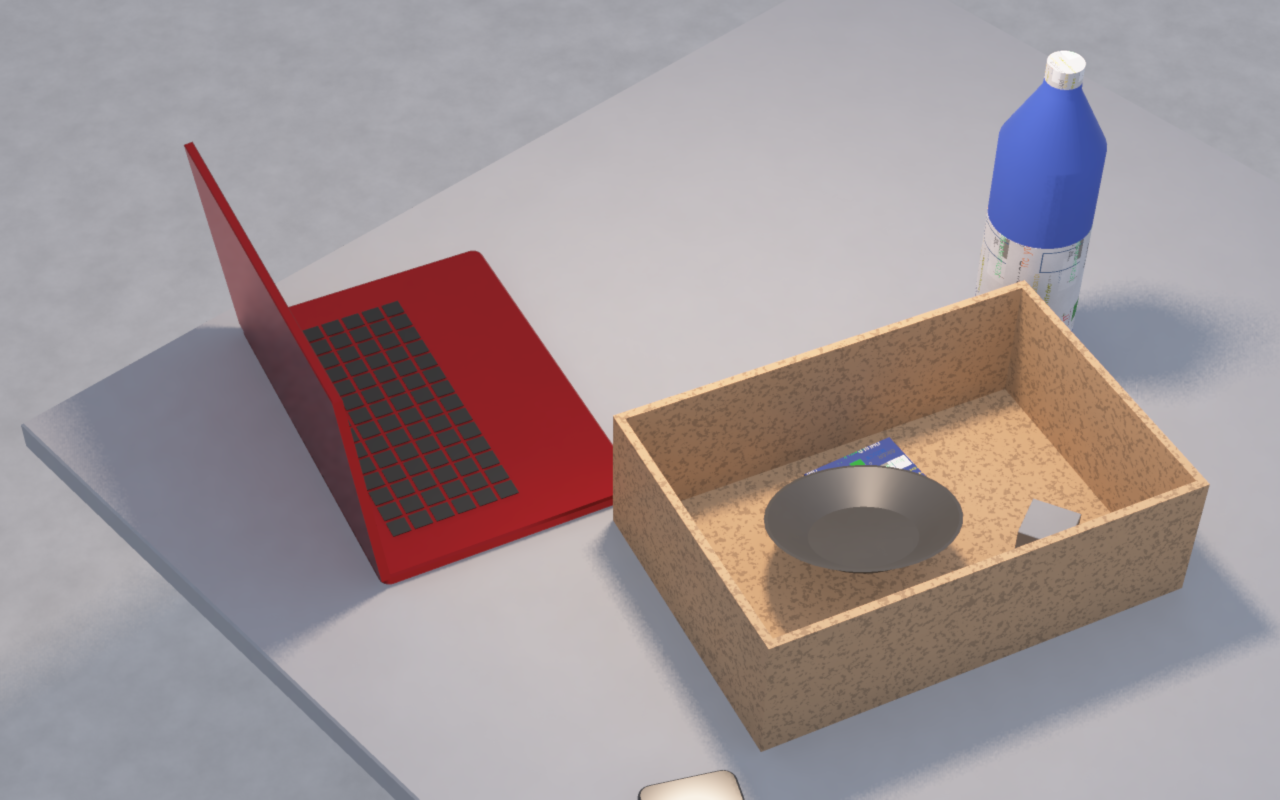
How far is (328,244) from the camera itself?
10.264 feet

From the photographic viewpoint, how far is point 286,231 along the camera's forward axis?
314.8 centimetres

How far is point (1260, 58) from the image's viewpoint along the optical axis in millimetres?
3464

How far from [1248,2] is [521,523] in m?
2.17

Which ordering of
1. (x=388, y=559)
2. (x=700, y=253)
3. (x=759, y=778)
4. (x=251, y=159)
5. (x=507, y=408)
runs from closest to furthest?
(x=759, y=778) → (x=388, y=559) → (x=507, y=408) → (x=700, y=253) → (x=251, y=159)

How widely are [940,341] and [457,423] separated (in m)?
0.41

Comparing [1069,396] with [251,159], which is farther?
[251,159]

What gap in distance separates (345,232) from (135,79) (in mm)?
499

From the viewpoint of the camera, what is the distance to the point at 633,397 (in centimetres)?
194.8

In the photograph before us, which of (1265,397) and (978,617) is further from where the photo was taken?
(1265,397)

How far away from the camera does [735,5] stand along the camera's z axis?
3.55 metres

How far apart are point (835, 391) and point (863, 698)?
11.10 inches

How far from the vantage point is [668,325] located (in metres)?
2.02

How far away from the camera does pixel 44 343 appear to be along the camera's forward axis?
2979 millimetres

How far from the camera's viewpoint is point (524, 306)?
203.1 centimetres

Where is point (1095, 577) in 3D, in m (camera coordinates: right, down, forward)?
(0.350, 0.136, 1.728)

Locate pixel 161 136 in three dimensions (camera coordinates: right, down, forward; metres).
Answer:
(-0.701, -0.386, 3.300)
